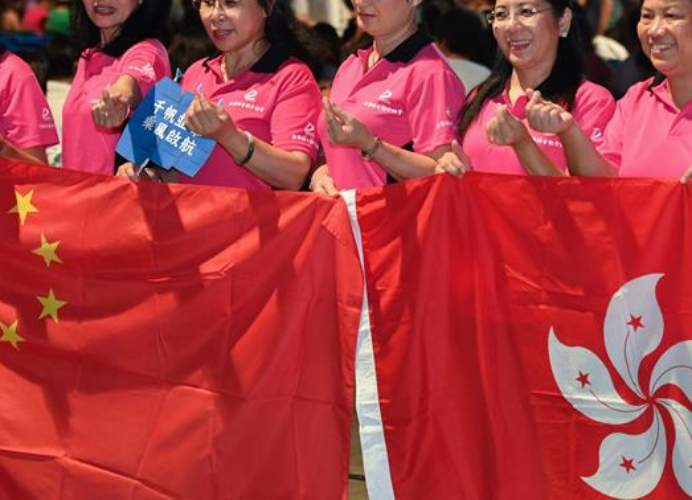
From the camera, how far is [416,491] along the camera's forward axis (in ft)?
11.1

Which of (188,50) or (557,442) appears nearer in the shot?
(557,442)

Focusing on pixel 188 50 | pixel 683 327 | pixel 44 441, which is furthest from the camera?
pixel 188 50

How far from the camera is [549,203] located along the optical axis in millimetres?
3210

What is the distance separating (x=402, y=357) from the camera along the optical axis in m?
3.36

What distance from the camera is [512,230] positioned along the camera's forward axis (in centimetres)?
326

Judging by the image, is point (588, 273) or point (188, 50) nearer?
point (588, 273)

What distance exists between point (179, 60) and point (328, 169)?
1.73 metres

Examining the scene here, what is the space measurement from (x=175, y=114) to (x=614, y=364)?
1.11 m

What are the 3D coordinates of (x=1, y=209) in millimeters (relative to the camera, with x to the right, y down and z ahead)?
(-823, -97, 3775)

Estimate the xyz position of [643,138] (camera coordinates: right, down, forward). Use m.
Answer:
(0.64, -0.24, 3.35)

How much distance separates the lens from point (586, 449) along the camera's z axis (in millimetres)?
3228

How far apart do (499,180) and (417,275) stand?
0.27 m

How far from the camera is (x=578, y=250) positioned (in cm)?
319

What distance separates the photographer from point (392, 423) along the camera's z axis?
338 cm

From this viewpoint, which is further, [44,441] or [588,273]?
[44,441]

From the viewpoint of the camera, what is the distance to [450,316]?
3.33 metres

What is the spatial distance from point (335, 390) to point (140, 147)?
71 centimetres

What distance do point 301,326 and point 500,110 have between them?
0.67 meters

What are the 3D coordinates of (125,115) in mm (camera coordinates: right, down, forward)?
(-505, -307, 3592)

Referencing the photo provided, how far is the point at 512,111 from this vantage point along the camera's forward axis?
3.40 m

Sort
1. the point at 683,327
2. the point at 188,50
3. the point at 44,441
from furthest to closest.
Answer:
the point at 188,50
the point at 44,441
the point at 683,327

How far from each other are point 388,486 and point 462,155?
2.40 ft
